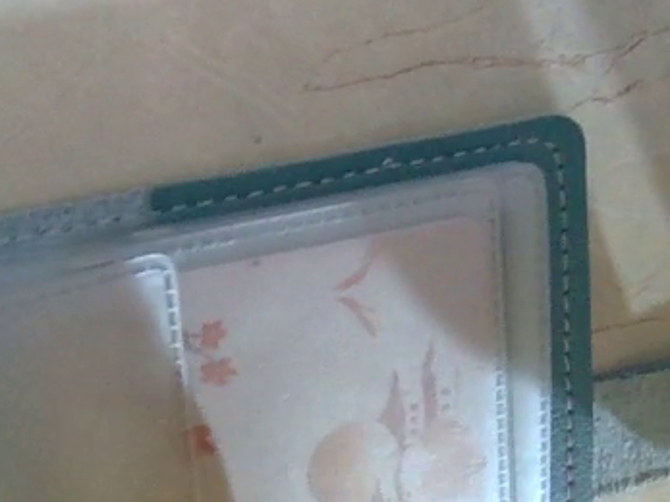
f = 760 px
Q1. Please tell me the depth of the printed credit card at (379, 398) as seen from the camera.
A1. Somewhere near 10.4 centimetres.

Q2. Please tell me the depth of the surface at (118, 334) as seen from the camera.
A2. Somewhere near 8.6 centimetres.

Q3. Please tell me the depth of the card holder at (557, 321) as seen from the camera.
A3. Somewhere near 11.4 centimetres.

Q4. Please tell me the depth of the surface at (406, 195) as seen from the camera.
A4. Somewhere near 9.9 centimetres.

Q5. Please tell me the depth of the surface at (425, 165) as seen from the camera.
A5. Somewhere near 10.0 centimetres.

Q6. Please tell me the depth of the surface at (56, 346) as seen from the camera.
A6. Somewhere near 8.2 centimetres.

